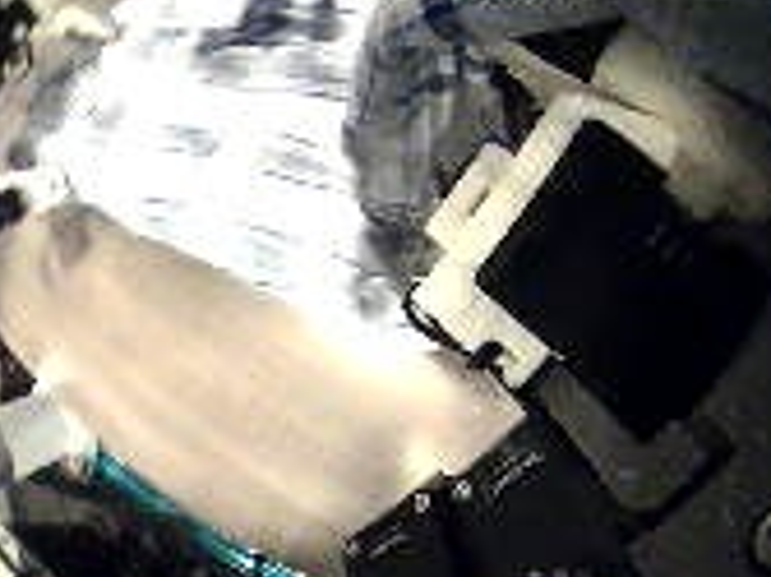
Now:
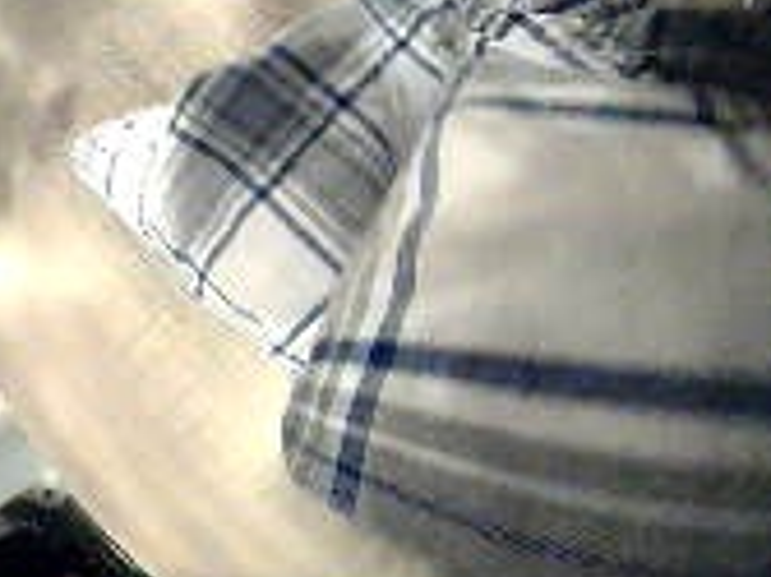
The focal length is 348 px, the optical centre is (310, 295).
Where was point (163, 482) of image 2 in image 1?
[97, 353]
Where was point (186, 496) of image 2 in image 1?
[109, 356]
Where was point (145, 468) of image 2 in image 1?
[87, 349]
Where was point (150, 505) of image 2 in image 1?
[97, 380]
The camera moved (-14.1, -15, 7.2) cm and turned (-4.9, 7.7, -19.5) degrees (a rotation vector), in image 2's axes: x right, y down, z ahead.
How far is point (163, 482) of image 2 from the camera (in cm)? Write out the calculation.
In image 1: (97, 353)
Lens distortion: too large to triangulate
Depth ≈ 17.6 cm
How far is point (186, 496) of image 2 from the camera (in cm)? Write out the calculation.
In image 1: (109, 356)
Lens distortion: too large to triangulate
Depth ≈ 17.4 cm
